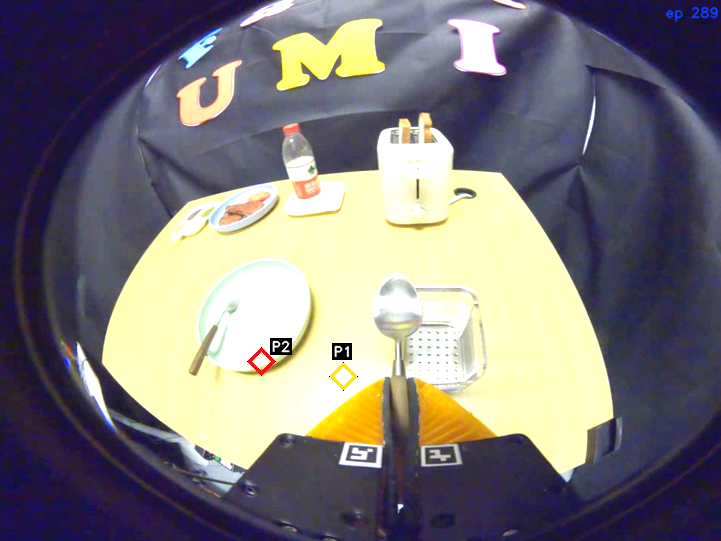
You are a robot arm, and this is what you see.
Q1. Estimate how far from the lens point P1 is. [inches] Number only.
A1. 10.7

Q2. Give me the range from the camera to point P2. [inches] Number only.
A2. 11.5

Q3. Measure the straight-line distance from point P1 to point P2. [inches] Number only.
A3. 4.7

